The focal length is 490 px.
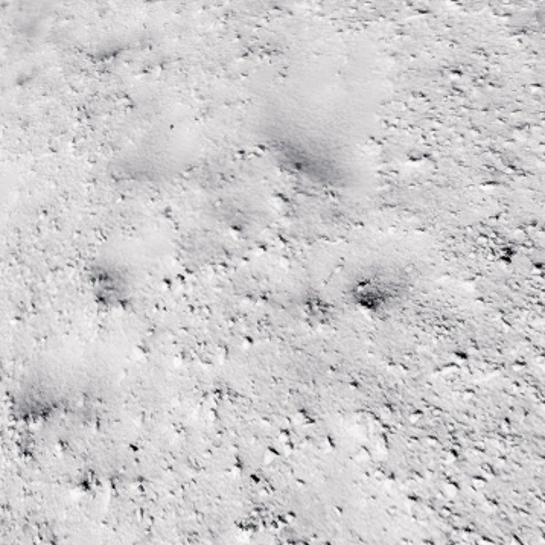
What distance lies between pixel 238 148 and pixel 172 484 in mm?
2715

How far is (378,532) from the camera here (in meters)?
2.69

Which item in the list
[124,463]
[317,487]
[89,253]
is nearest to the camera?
[317,487]

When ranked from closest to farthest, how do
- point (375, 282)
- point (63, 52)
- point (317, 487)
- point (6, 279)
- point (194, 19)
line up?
point (317, 487)
point (375, 282)
point (6, 279)
point (194, 19)
point (63, 52)

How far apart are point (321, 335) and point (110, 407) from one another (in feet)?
5.53

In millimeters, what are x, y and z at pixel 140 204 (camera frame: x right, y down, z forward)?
(-1196, -641, 4567)

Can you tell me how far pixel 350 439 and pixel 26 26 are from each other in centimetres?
757

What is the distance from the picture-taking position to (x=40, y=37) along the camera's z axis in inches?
273

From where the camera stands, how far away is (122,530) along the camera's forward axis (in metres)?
3.34

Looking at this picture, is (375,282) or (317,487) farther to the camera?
(375,282)

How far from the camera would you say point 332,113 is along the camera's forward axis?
409 cm

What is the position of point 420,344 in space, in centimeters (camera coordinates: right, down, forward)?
(92, 44, 299)

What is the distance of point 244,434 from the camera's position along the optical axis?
324 cm

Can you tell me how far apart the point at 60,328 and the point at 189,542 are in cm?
212

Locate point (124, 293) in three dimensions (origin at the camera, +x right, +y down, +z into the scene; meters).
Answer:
(-1.21, 0.15, 4.19)

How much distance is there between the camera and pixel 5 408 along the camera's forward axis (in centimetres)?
422

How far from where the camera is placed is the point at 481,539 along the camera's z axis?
248cm

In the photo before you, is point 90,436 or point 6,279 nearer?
point 90,436

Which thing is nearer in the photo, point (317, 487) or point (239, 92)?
point (317, 487)

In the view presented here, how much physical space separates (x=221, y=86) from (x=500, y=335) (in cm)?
356

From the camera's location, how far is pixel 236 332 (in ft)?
11.7

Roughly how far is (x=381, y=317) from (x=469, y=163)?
130cm

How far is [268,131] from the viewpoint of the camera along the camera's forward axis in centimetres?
430
